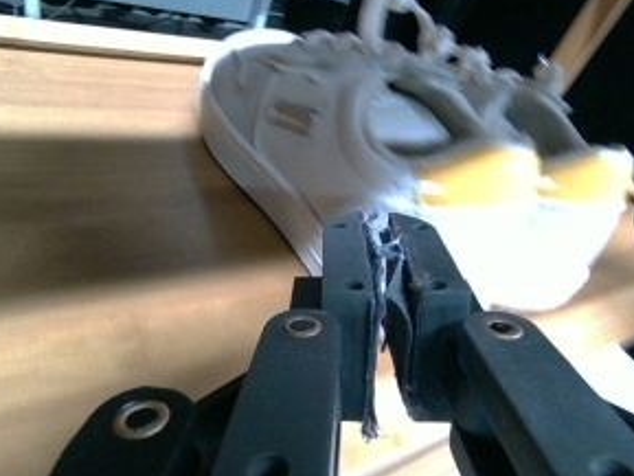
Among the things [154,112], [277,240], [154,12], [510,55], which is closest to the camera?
[277,240]

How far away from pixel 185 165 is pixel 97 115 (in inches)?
1.62

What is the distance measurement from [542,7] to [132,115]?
4.305ft

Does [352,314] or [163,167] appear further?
[163,167]

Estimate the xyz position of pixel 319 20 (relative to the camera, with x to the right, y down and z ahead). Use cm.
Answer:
(1.1, -92.1, 200.0)

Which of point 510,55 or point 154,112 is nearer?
point 154,112

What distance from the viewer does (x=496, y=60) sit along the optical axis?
4.356 feet

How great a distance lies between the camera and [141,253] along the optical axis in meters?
0.151

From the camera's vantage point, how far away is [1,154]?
16.0cm

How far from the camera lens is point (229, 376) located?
13.1cm

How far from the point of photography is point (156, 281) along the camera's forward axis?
5.73 inches

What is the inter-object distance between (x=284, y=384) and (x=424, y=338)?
2.7 cm

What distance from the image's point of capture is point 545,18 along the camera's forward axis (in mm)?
1194

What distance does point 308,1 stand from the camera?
1.976 meters

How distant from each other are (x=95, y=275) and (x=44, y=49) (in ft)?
0.417

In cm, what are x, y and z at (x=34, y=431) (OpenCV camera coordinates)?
(-6.2, 4.2, 10.7)

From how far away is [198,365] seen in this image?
130 mm

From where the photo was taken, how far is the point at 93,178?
0.547 feet

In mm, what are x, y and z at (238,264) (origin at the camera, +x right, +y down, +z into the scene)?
(-26, 9, 161)

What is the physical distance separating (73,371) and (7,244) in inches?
1.81

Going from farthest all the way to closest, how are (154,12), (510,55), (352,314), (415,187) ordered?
(154,12), (510,55), (415,187), (352,314)

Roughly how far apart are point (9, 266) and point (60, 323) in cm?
2.4

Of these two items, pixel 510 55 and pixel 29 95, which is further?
pixel 510 55
